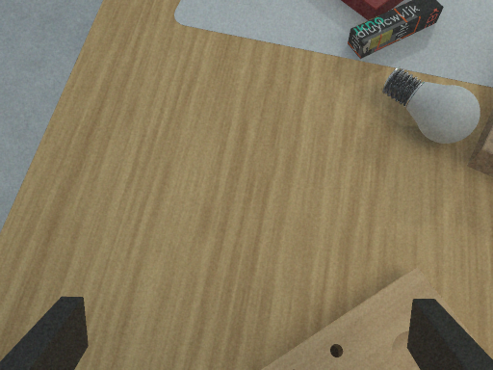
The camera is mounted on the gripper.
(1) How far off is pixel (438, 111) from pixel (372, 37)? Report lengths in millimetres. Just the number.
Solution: 67
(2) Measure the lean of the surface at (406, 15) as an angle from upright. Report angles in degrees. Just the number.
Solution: 89
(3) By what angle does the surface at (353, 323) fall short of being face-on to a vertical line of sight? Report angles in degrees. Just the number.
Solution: 0
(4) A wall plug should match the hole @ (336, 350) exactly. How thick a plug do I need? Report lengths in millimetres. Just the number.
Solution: 5
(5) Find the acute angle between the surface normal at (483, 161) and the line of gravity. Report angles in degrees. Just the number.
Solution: 90
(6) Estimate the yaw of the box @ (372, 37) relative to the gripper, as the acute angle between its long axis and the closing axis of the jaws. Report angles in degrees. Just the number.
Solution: 28
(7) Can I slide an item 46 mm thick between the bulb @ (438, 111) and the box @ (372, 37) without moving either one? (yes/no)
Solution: no
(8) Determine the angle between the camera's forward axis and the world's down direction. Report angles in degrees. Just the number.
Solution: 24
